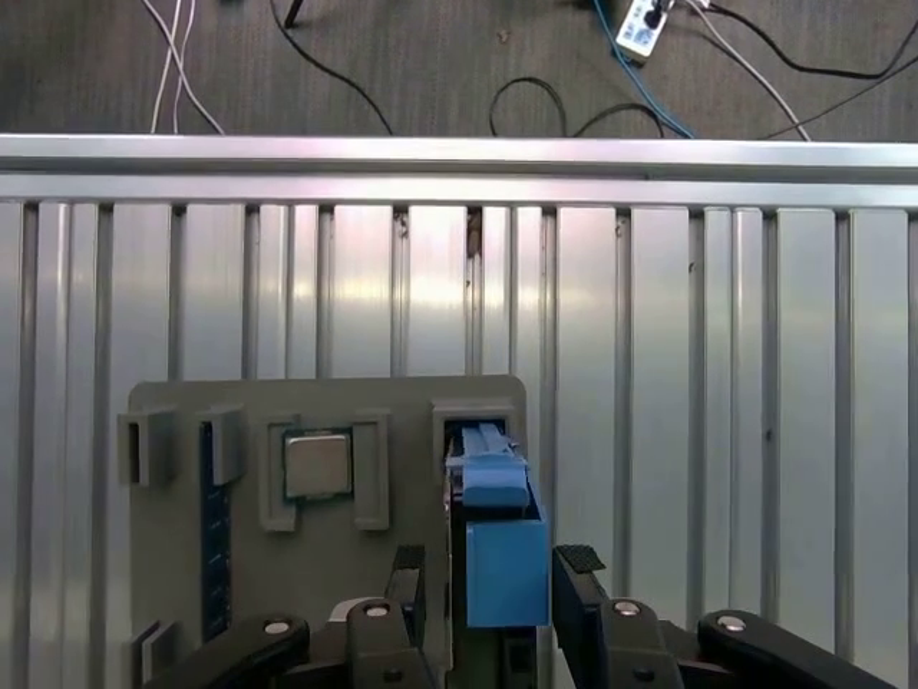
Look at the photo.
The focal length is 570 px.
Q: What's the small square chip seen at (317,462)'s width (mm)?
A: 32 millimetres
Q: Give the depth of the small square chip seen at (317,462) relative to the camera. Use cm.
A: 28.5 centimetres
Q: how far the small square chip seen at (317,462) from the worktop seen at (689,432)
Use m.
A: 0.197 metres
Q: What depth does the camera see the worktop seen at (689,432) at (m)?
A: 0.306 metres
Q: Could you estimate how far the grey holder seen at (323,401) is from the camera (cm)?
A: 29.4 centimetres
